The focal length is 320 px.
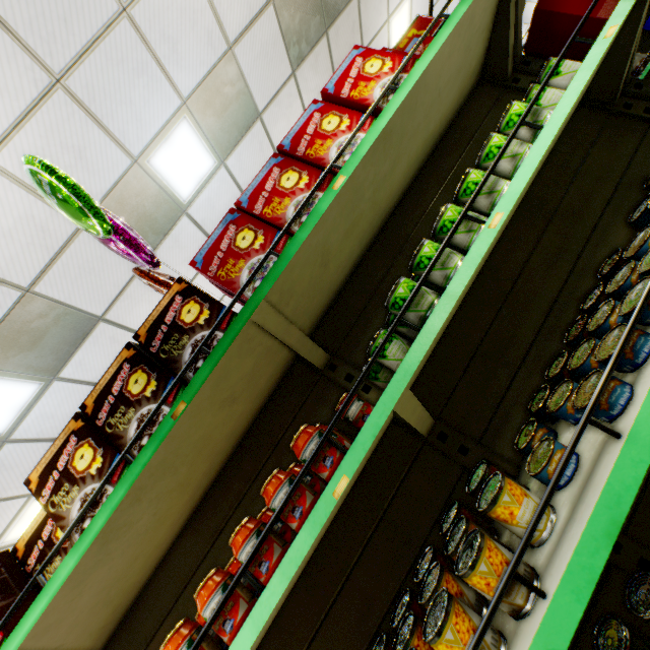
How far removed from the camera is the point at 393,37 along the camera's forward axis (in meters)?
6.45

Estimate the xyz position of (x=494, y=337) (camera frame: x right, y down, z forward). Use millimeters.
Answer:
(820, 62, 1575)

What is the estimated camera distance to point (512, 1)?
1664mm

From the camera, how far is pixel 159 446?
1098 millimetres

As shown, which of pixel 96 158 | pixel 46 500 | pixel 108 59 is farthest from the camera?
pixel 96 158

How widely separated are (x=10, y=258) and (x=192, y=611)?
3.46 m

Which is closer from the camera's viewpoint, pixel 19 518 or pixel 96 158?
pixel 96 158

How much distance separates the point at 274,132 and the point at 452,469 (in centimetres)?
532

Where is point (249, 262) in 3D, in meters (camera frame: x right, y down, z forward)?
(-0.31, -0.26, 1.34)

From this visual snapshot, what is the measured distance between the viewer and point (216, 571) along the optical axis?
1.07m

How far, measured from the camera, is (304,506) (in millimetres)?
1029

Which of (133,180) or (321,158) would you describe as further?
(133,180)

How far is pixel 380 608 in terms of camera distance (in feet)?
4.42

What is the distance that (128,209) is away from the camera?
378 cm

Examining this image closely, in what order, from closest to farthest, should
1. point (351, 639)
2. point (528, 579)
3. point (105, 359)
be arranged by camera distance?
point (528, 579) → point (351, 639) → point (105, 359)

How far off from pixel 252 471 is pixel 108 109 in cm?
365

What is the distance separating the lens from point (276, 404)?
1.69 metres

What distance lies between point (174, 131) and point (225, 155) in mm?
848

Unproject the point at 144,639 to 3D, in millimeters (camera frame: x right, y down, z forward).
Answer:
(-826, 1440, 1489)

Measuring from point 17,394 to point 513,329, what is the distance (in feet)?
16.5

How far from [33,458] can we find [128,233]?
418 cm

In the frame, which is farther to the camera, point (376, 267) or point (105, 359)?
point (105, 359)

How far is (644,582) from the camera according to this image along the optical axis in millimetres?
1113
